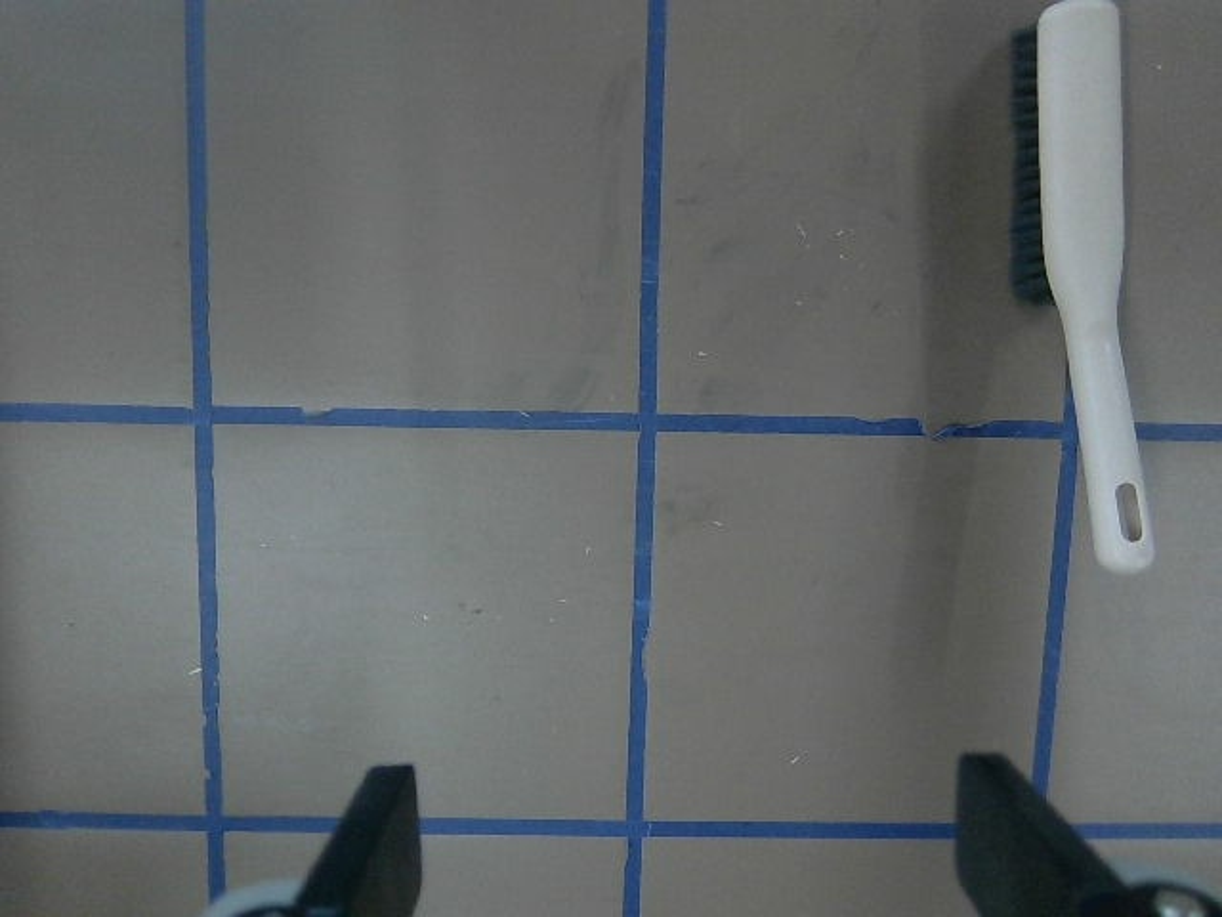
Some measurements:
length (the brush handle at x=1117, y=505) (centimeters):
11.9
